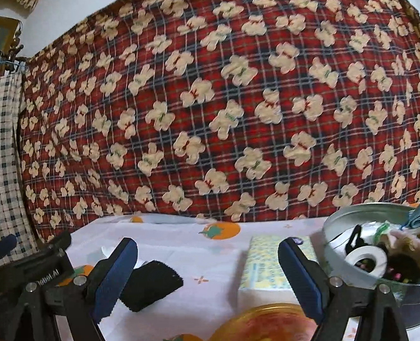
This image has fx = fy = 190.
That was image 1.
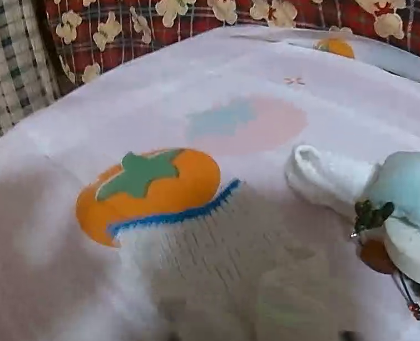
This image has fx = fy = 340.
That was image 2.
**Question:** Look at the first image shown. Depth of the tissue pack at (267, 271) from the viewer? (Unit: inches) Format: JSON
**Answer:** {"result_in": 7.1}

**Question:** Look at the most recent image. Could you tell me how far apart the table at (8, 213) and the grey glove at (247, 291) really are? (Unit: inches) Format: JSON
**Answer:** {"result_in": 6.6}

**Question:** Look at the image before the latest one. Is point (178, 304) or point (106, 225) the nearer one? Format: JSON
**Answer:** {"result": "point (178, 304)"}

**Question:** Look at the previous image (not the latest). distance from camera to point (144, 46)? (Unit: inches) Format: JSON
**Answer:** {"result_in": 16.9}

